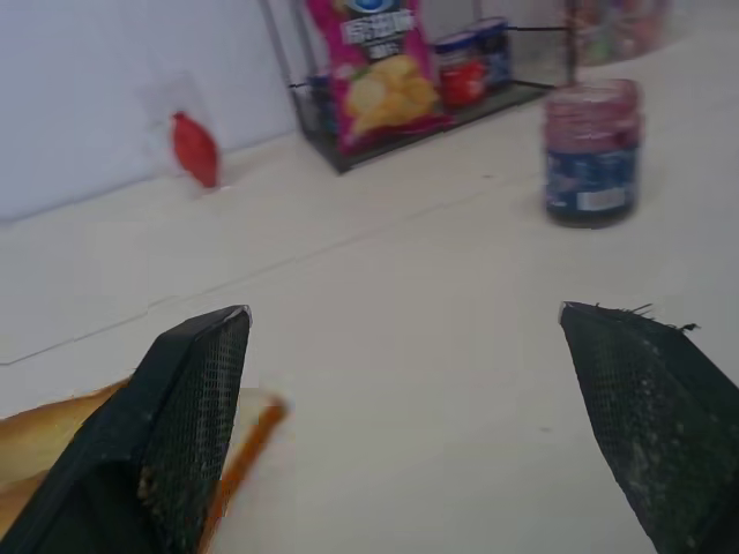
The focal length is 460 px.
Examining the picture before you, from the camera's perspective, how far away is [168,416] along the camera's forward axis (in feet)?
0.207

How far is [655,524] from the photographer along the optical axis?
0.072m

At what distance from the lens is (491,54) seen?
56.5 centimetres

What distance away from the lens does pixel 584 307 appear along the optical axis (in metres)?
0.098

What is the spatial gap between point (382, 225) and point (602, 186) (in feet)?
0.516

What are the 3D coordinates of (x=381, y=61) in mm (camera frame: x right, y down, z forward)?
(12, -225, 471)

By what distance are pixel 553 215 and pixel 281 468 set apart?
22.2 centimetres

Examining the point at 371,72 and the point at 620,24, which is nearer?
the point at 371,72

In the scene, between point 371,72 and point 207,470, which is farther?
point 371,72

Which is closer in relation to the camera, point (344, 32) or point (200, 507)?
point (200, 507)

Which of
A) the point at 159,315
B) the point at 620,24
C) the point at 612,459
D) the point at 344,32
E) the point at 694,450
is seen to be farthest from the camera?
the point at 620,24

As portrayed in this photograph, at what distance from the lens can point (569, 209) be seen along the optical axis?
0.285 metres

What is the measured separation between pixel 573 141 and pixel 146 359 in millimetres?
263

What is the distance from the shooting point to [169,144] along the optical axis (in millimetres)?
512

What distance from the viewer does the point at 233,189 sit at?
1.724 ft

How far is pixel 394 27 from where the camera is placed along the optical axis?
1.524 ft

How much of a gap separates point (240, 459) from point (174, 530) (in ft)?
0.500

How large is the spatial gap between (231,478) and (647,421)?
17.6 cm

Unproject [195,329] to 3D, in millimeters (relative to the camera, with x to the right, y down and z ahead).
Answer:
(-30, 9, 79)

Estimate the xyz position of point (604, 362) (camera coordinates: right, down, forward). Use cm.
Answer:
(4.3, 1.5, 8.5)

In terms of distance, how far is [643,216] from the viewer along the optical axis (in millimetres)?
289

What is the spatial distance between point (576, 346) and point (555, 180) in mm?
209

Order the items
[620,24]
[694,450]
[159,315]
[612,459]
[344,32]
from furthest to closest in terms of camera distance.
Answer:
[620,24] → [344,32] → [159,315] → [612,459] → [694,450]
